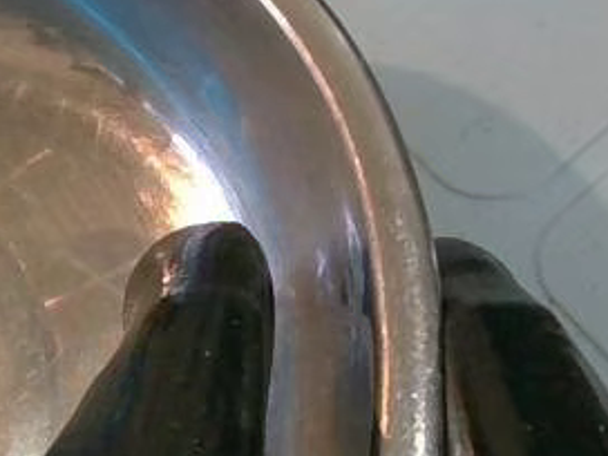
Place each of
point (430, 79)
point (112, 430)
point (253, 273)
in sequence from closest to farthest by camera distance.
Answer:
point (112, 430)
point (253, 273)
point (430, 79)

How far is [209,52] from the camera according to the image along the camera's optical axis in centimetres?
12.0

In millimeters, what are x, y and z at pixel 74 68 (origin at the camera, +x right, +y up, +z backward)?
(-36, 25, -140)

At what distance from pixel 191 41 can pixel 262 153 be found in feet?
0.061

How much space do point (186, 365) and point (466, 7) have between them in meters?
0.088

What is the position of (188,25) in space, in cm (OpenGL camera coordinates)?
(-1.5, 2.7, -12.0)

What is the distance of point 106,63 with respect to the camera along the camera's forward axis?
13.7 centimetres

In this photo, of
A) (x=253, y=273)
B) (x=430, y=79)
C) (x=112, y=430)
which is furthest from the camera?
(x=430, y=79)

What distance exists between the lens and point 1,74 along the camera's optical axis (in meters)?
0.146

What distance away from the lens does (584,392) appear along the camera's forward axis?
73 mm

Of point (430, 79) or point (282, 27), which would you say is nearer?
point (282, 27)

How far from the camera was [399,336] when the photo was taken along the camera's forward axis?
0.077 meters

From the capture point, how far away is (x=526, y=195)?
11.7 centimetres

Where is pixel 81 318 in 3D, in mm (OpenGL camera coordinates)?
(-31, -13, -125)

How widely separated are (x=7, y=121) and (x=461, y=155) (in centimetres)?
7.3

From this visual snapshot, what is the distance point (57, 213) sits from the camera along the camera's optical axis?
0.136 meters

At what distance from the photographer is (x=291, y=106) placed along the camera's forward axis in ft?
0.353

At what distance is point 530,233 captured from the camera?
4.47 inches

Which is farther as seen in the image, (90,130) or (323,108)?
(90,130)

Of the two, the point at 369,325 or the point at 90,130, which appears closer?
the point at 369,325

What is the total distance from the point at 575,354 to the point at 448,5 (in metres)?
0.075
